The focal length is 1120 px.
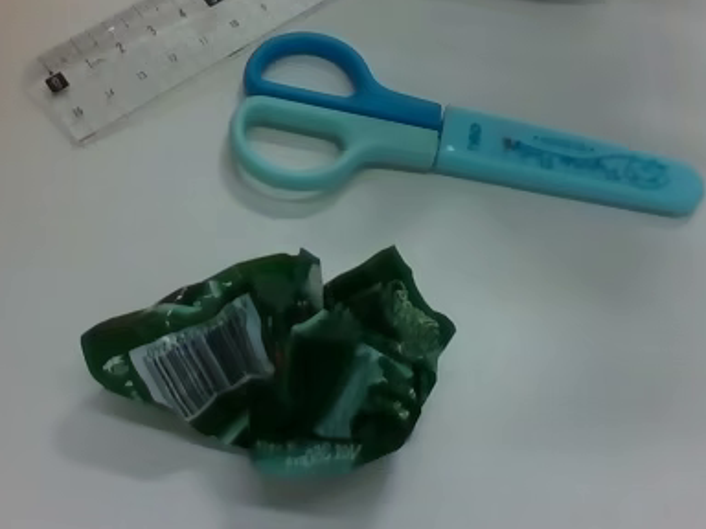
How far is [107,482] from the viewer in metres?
0.25

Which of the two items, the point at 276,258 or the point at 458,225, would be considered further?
the point at 458,225

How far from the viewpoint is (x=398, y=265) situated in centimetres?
24.9

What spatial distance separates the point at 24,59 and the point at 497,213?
0.13 meters

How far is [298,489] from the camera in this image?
0.823 ft

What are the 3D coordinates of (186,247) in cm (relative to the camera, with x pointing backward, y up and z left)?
(-27.8, 0.4, 4.2)

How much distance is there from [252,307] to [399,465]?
52 millimetres

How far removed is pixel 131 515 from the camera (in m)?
0.24

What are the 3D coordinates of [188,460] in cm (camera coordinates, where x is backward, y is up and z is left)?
(-25.1, -4.4, 3.7)

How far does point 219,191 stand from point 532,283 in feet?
0.27

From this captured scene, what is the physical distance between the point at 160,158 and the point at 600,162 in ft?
0.38

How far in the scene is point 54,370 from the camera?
25.7 cm

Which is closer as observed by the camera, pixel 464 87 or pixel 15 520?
pixel 15 520

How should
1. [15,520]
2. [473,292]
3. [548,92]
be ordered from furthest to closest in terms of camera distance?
[548,92] > [473,292] > [15,520]

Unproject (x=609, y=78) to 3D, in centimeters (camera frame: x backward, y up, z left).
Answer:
(-32.2, 5.3, -7.2)

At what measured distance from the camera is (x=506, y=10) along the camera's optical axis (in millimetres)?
330

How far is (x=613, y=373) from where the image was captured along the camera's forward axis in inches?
10.86

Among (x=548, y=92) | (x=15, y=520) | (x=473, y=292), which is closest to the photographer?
(x=15, y=520)

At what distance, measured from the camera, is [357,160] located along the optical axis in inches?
11.38

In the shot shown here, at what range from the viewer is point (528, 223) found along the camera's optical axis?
0.966ft

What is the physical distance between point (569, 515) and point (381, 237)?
0.08 m

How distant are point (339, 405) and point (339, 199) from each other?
7.2cm

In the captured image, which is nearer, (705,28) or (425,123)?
(425,123)
